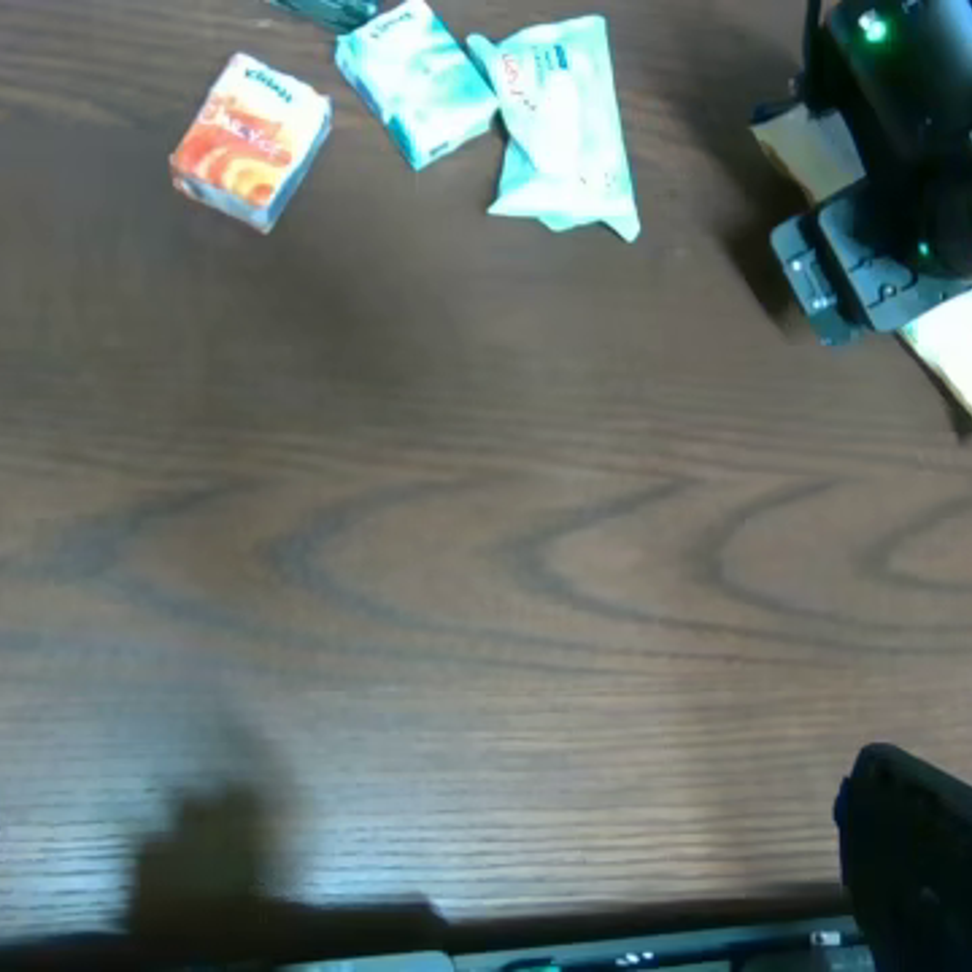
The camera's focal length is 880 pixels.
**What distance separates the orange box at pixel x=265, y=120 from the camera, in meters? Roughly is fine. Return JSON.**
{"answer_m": 0.42}

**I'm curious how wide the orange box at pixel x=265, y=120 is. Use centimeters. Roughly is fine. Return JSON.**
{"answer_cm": 5}

